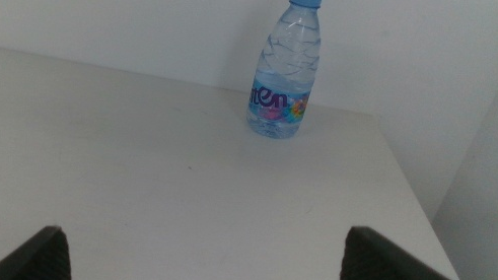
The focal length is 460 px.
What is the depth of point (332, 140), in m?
0.56
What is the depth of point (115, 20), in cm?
62.5
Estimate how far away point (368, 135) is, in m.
0.59
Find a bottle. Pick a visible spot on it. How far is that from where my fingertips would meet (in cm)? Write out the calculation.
Where the fingertips would meet: at (209, 256), depth ≈ 11.9 cm
Bottle: at (287, 66), depth ≈ 49.8 cm
Ahead = object depth - fingertip depth = 49.8 - 11.9 = 37.9 cm
Right of the fingertips ≈ 10.5 cm
Down from the fingertips ≈ -10.5 cm
Total distance = √(ahead² + right² + down²) = √(37.9² + 10.5² + (-10.5)²) = 40.7 cm
